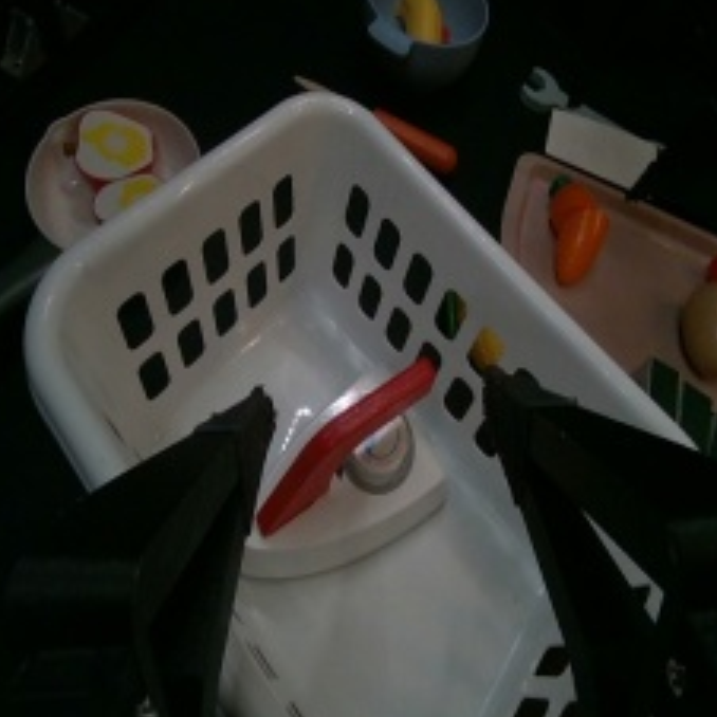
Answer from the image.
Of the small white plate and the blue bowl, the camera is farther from the blue bowl.
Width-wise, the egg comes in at 0.054 m.
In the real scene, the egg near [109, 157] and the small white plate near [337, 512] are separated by 0.257 m, point to point.
